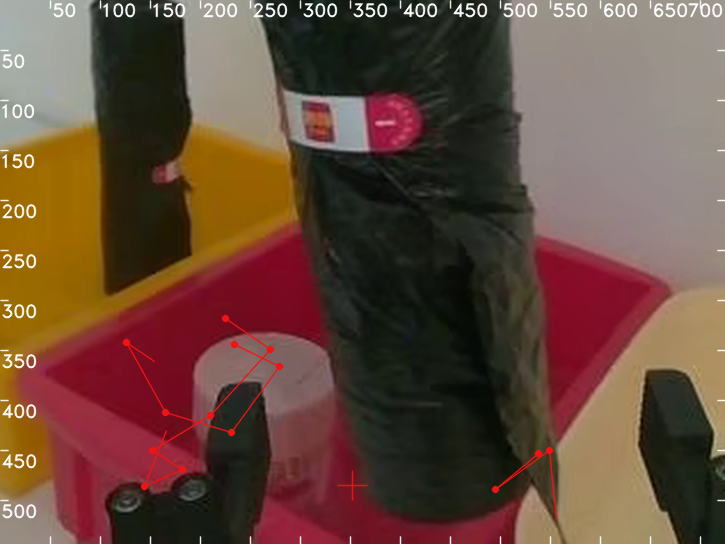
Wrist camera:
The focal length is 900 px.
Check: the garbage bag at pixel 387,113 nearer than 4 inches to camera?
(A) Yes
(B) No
B
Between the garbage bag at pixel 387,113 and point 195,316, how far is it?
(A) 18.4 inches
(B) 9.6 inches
B
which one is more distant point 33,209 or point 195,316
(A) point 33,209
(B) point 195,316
A
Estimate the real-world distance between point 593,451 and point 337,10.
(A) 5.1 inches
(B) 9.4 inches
B
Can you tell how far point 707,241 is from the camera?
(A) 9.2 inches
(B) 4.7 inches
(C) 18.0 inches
C
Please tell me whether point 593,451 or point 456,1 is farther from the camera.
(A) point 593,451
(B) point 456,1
A
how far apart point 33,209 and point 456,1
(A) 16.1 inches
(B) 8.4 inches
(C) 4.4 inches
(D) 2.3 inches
A
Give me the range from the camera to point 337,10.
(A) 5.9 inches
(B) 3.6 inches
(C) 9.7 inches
A
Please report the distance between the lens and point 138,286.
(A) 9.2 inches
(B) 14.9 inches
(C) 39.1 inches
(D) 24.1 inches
B
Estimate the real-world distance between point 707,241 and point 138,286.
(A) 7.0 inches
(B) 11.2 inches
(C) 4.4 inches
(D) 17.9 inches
B
